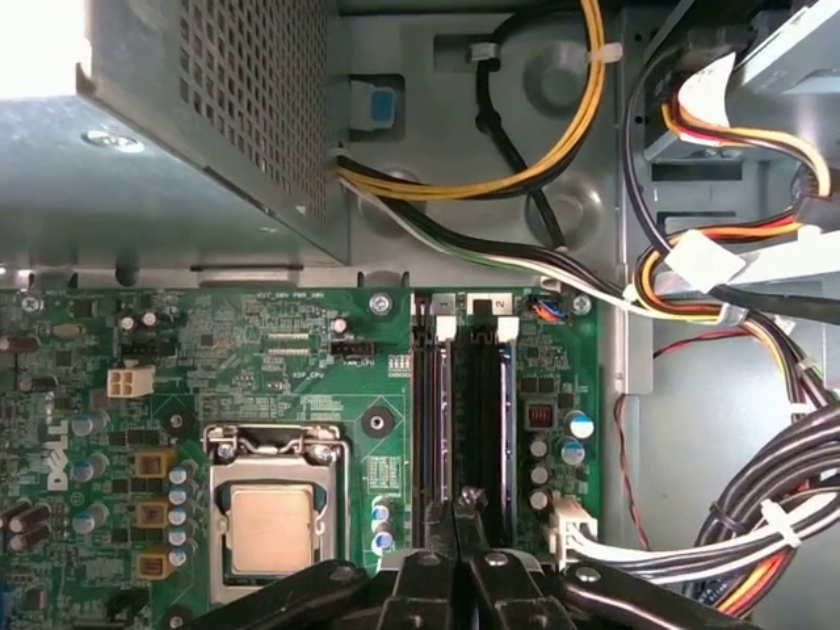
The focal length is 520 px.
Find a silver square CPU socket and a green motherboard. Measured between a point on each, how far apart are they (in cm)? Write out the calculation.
Silver square CPU socket: pixel (272, 526), depth: about 18.5 cm
Green motherboard: pixel (330, 395), depth: about 19.1 cm
Gap in the image plane: about 5.0 cm
Depth gap = 19.1 - 18.5 = 0.6 cm
Distance = sqrt(gap in the image plane^2 + depth gap^2) = sqrt(5.0^2 + 0.6^2) = 5.0 cm
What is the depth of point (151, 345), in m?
0.19
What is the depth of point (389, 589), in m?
0.09
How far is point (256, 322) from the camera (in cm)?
19.3
